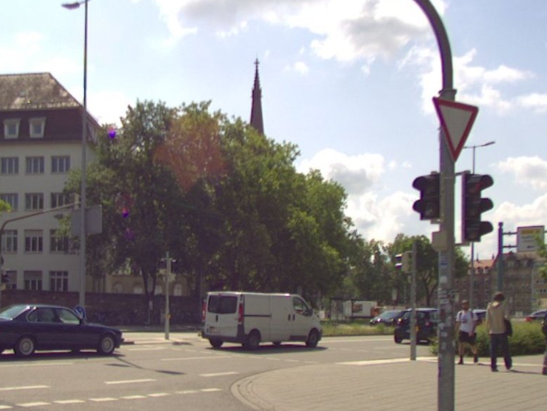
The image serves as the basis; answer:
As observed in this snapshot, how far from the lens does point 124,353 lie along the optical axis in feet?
80.6

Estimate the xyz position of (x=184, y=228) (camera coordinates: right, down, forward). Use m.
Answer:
(-6.37, 1.56, 51.04)

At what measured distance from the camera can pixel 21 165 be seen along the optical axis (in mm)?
59761

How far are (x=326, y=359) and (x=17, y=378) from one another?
13719mm

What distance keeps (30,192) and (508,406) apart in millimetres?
52933

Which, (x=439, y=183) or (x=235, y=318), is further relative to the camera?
(x=235, y=318)

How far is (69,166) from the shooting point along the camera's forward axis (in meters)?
59.9

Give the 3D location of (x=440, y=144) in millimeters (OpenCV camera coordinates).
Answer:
(1906, -668, 9092)

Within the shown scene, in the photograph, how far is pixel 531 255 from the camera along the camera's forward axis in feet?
178

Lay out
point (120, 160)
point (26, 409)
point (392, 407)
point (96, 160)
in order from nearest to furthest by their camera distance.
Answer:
point (26, 409) < point (392, 407) < point (120, 160) < point (96, 160)

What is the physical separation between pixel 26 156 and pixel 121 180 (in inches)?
464

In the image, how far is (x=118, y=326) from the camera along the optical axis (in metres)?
49.1

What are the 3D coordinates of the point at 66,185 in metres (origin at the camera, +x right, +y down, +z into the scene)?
(-17.63, -1.78, 59.52)

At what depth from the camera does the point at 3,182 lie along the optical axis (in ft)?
196

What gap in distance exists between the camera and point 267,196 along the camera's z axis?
60.0 meters

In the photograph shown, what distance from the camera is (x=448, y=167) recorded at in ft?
30.1

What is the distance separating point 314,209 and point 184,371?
5310cm

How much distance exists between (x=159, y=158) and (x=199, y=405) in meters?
42.0

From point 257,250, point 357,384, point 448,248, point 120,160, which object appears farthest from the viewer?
point 257,250

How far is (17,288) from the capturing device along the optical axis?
191ft

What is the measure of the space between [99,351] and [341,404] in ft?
29.3

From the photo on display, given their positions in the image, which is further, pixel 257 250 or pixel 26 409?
pixel 257 250

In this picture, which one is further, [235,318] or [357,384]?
[235,318]
